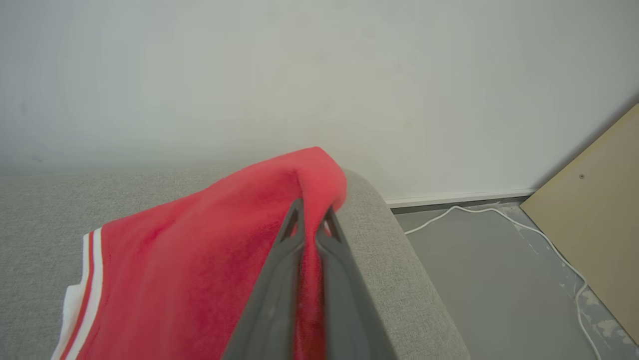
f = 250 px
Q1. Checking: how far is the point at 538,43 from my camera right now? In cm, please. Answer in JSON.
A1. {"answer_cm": 43.6}

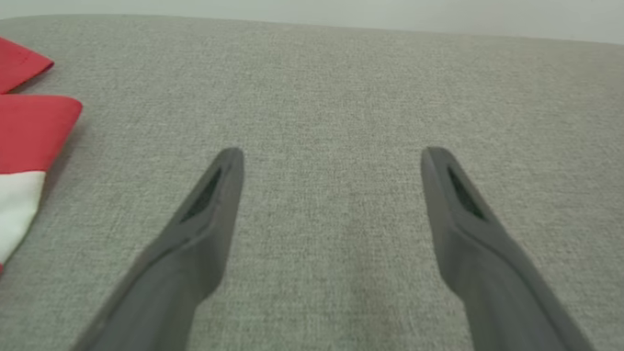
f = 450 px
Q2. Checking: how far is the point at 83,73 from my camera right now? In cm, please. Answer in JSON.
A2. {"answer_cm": 23.5}

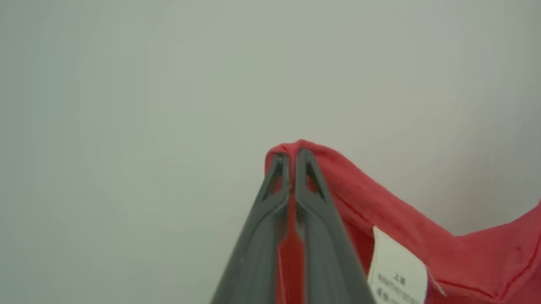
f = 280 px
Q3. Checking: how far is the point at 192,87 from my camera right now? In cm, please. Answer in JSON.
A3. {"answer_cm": 24.9}

